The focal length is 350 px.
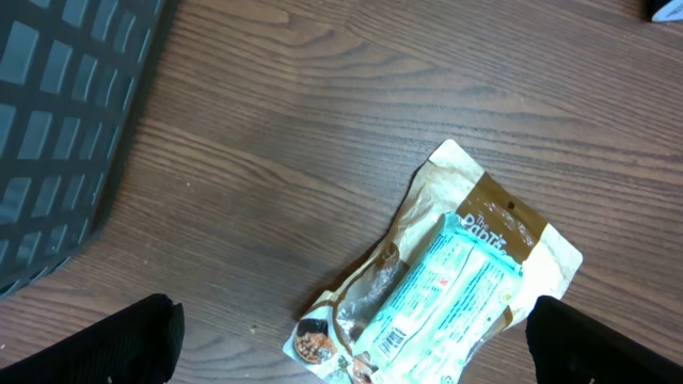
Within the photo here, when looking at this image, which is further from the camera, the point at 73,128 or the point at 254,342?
the point at 254,342

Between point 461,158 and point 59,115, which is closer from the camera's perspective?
point 59,115

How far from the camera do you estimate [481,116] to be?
297mm

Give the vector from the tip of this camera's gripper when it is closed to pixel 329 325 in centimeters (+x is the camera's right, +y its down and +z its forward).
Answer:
(-1.0, 7.4, 18.5)

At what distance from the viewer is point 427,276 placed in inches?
10.07

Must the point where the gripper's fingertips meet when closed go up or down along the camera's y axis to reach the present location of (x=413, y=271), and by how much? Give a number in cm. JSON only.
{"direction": "down", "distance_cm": 2.5}

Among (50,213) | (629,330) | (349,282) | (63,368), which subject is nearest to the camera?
(63,368)

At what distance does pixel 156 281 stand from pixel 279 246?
0.368 feet

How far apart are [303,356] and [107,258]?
0.625 ft

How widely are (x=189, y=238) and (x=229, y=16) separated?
192 mm

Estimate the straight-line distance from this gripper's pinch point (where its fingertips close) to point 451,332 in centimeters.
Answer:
18.5

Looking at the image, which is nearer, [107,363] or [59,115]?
[107,363]

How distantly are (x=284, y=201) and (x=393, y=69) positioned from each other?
0.477ft

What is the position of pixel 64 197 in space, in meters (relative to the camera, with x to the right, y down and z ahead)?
(-0.175, 0.003, 0.215)

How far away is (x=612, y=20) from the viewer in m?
0.294

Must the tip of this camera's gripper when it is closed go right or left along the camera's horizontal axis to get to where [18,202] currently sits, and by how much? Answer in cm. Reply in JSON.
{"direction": "left", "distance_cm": 16.9}

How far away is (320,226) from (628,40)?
1.017ft

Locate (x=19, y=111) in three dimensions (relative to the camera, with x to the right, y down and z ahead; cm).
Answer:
(-15.2, -3.8, 16.1)

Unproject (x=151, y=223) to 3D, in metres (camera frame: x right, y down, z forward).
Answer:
(-0.166, 0.026, 0.298)

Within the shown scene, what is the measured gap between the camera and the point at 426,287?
255mm

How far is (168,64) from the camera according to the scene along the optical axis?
29.0cm

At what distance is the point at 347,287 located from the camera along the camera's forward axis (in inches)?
11.21

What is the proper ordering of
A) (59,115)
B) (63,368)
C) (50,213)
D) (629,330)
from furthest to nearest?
(629,330)
(50,213)
(59,115)
(63,368)

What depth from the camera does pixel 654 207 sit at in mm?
305

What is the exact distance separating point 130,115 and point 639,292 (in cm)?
45.6

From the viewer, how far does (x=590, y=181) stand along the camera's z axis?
303 mm

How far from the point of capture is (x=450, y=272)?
25.4 centimetres
